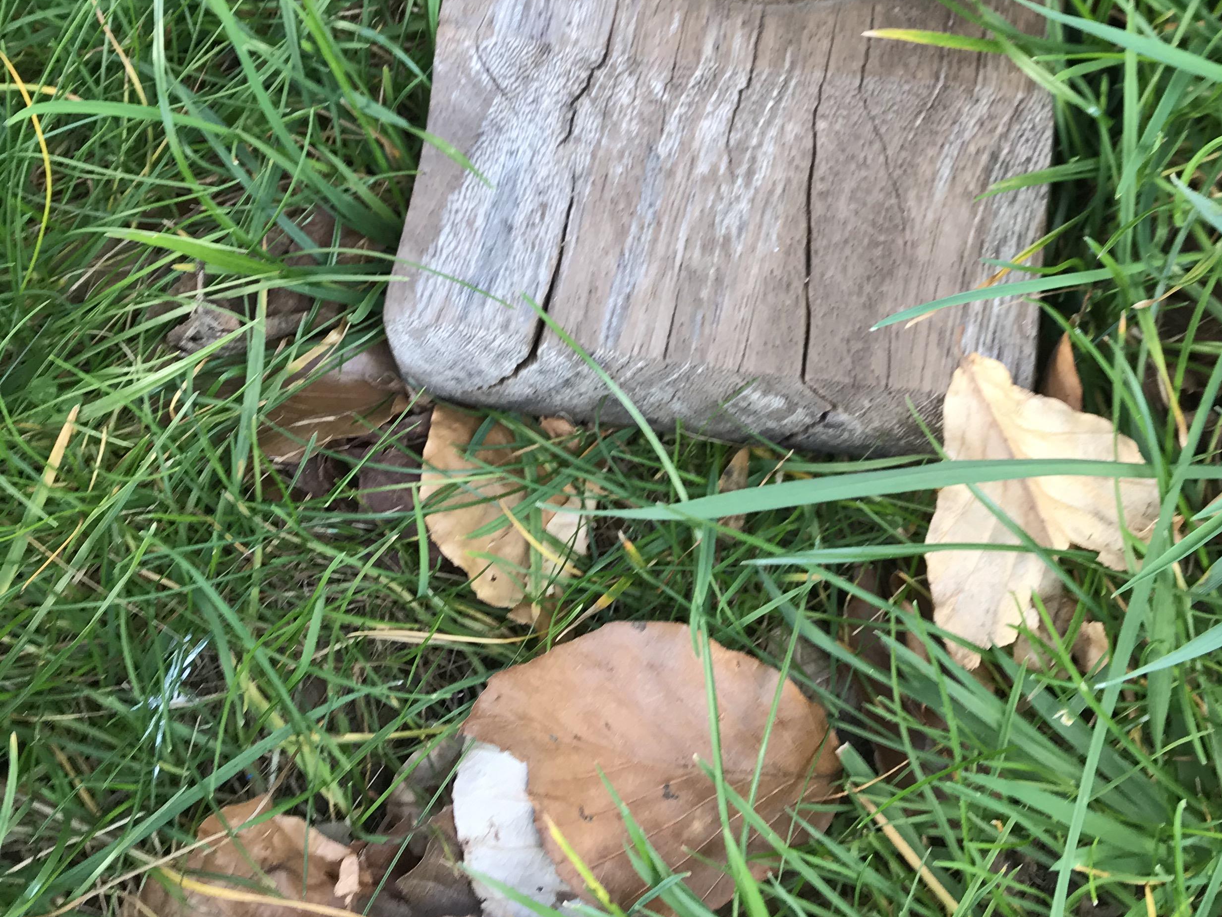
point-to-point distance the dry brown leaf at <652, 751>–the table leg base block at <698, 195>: 9.0 cm
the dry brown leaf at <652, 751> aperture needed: 5.9 cm
